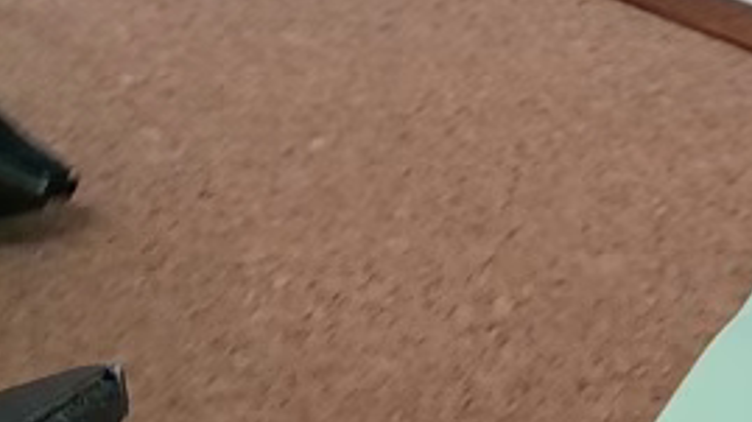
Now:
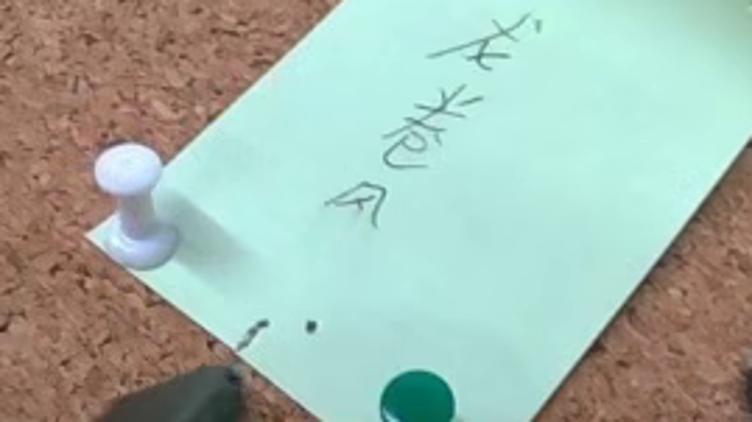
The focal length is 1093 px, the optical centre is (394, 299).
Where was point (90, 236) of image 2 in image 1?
out of view
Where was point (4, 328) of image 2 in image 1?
out of view
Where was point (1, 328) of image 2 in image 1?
out of view
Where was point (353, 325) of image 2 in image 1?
out of view
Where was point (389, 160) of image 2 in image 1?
out of view
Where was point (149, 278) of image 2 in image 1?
out of view
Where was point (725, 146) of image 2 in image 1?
out of view
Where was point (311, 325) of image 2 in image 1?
out of view
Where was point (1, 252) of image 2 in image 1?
out of view
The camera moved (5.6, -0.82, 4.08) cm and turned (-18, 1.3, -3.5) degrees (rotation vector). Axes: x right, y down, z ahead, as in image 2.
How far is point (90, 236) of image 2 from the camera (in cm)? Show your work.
In image 1: out of view, so can't triangulate
Estimated depth ≈ 12.0 cm
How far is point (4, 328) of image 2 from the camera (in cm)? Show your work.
In image 1: out of view, so can't triangulate
Estimated depth ≈ 11.4 cm
